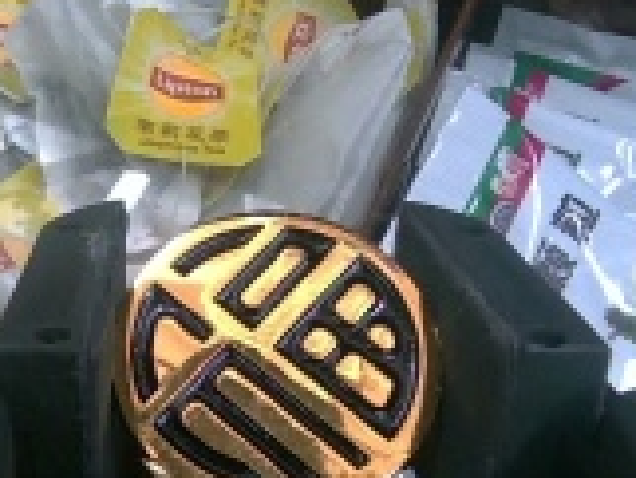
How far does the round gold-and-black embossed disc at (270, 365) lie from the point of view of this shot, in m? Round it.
0.08 meters
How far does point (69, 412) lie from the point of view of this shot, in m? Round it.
0.07 meters
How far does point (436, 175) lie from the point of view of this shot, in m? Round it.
0.14 meters
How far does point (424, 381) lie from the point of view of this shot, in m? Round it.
0.08 meters
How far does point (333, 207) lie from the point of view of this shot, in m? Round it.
0.15 meters
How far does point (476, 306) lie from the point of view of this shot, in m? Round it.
0.08 meters
